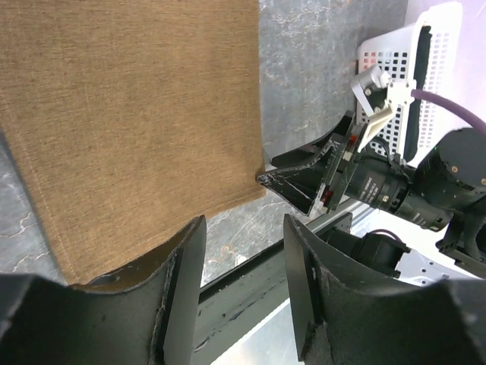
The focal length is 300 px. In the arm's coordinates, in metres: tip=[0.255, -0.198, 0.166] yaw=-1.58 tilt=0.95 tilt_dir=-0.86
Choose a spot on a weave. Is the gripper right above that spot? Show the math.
Weave: at (137, 114)
Spot straight below the gripper: (111, 166)
Gap right in the image ≈ 0.029 m
Gap up in the image ≈ 0.042 m
Image right, in the arm's axes = (cos(yaw), sin(yaw)) = (cos(-1.58), sin(-1.58)) = (-0.009, -1.000)
Image up, in the arm's axes = (-sin(yaw), cos(yaw)) = (1.000, -0.009)
Move = gap right · image right + gap up · image up = 0.029 · (-0.009, -1.000) + 0.042 · (1.000, -0.009) = (0.042, -0.029) m
New position = tip + move = (0.255, -0.198) + (0.042, -0.029) = (0.297, -0.227) m
Length of the move = √(0.042² + (-0.029)²) = 0.051 m
Lined up (within 0.02 m)? 0.051 ≥ 0.02, so no
